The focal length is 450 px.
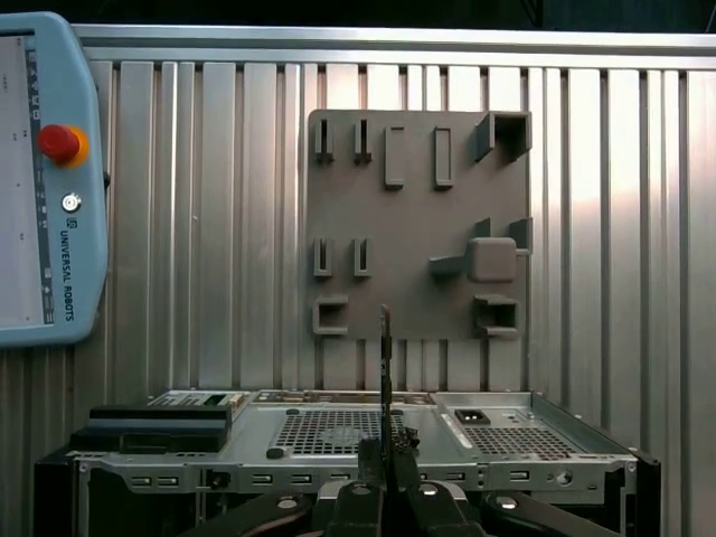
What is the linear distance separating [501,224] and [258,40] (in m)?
0.292

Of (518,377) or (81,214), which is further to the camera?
(518,377)

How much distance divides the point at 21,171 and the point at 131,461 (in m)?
0.291

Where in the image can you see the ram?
(386, 370)

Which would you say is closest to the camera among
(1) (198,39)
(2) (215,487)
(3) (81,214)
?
(2) (215,487)

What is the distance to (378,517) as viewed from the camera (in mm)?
100

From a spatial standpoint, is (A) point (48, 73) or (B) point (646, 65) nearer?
(A) point (48, 73)

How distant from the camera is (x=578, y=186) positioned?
42.9cm

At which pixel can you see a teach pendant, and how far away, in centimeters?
(45, 180), 38.4 centimeters

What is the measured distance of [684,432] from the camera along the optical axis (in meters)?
0.427

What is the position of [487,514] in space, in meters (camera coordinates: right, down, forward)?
(0.033, 0.060, 0.109)

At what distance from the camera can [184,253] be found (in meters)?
0.420

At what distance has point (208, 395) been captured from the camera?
39.4 centimetres

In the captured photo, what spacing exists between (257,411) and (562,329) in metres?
0.292

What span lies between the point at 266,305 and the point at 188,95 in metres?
0.215

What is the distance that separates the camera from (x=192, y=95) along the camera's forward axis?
423 millimetres

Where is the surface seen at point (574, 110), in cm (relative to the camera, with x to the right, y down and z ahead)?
(21.4, -16.1, 43.1)

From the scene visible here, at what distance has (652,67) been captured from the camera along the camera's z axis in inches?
17.06

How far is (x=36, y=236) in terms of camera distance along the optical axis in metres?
0.387
